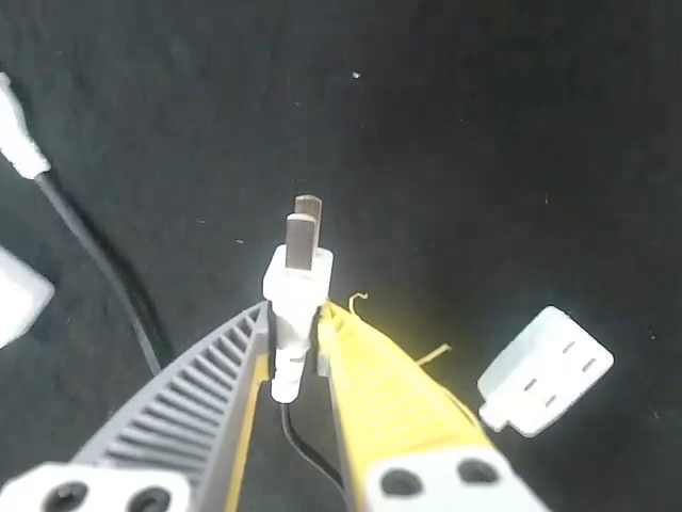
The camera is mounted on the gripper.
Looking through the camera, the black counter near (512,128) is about 8 inches away.
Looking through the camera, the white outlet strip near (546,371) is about 8 inches away.
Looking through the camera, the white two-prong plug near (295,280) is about 5 inches away.
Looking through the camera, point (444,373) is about 8 inches away.
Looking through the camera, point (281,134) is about 8 inches away.
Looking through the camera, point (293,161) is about 8 inches away.
